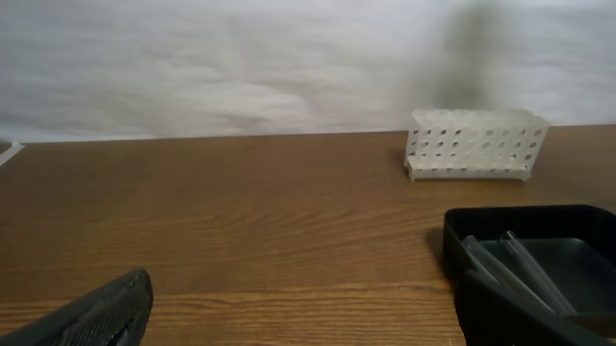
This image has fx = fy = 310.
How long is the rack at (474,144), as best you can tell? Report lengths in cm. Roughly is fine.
Maybe 19 cm.
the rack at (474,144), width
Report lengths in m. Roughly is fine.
That'd be about 0.10 m.
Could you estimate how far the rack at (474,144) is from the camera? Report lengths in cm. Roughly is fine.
About 46 cm from the camera.
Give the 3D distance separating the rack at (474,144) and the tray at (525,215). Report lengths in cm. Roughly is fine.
14 cm
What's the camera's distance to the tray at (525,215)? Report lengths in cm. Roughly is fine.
Its depth is about 35 cm.
